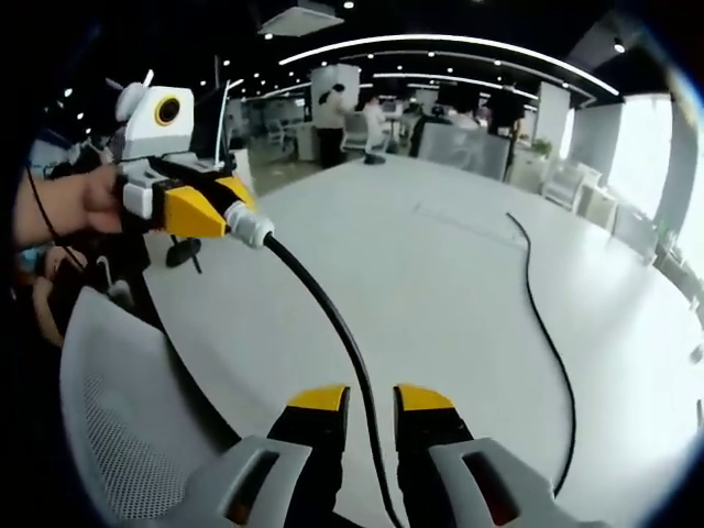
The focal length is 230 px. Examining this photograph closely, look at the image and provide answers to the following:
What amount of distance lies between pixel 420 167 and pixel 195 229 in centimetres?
99.6

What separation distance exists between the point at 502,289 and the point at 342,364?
11.30 inches

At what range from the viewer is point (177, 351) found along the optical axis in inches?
9.61

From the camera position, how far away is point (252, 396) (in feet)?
0.703

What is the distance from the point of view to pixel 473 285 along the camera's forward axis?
13.98 inches

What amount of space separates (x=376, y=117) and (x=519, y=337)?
299.4cm

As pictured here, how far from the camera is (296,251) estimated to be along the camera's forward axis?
0.425 m

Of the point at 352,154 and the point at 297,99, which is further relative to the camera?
the point at 297,99

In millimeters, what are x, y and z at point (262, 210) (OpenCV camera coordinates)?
(-271, -171, 576)

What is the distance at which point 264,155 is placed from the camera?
3.991 meters

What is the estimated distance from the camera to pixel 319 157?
3.417 m

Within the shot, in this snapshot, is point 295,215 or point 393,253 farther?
point 295,215

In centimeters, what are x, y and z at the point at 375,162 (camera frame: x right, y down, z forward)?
(5.7, -47.7, 91.8)

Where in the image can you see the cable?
(336, 318)

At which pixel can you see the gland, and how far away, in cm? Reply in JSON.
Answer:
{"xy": [251, 228], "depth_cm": 10.3}

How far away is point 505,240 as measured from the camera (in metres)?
0.472

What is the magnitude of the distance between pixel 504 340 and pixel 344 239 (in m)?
0.337

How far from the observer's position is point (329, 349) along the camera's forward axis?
270 mm

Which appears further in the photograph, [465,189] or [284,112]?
[284,112]
